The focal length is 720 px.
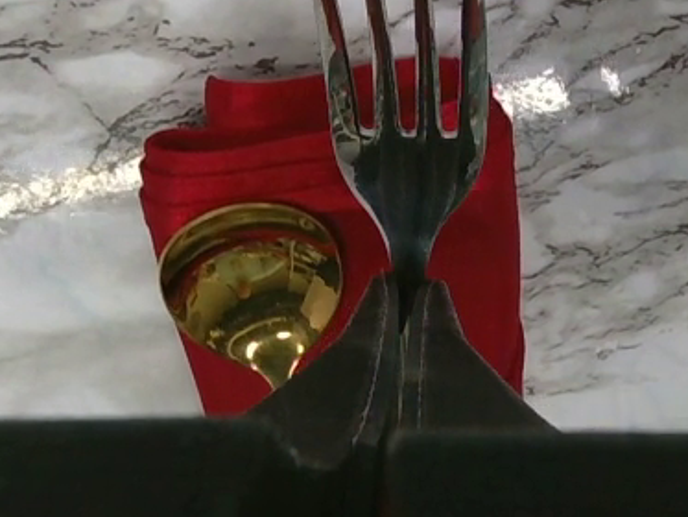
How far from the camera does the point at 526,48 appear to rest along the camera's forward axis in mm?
162

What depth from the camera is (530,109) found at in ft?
0.56

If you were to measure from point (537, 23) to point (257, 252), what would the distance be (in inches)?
3.20

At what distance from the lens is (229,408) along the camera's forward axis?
193 millimetres

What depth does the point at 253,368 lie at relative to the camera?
0.573 ft

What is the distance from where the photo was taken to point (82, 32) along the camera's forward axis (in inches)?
6.16

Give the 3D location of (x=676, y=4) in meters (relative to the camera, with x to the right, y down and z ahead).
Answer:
(0.078, -0.060, 0.158)

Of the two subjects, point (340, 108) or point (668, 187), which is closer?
point (340, 108)

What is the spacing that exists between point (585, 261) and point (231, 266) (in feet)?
0.32

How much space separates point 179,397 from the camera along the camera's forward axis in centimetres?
20.5

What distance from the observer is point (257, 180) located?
0.484ft

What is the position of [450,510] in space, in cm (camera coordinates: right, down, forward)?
(0.5, 1.1, 3.1)

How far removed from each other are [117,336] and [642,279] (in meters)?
0.14

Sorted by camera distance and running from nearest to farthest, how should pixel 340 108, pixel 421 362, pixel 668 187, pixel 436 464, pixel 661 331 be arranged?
1. pixel 436 464
2. pixel 421 362
3. pixel 340 108
4. pixel 668 187
5. pixel 661 331

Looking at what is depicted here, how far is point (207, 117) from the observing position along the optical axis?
6.19 inches

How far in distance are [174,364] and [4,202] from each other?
58mm

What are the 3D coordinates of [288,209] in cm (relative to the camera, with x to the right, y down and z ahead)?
(-1.1, -1.0, 15.1)

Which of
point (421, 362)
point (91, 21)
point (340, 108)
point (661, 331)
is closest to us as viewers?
point (421, 362)

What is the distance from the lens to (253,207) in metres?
0.15

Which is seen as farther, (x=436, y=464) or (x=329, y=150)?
(x=329, y=150)

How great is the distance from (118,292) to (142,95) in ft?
0.17

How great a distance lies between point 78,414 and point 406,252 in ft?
0.38
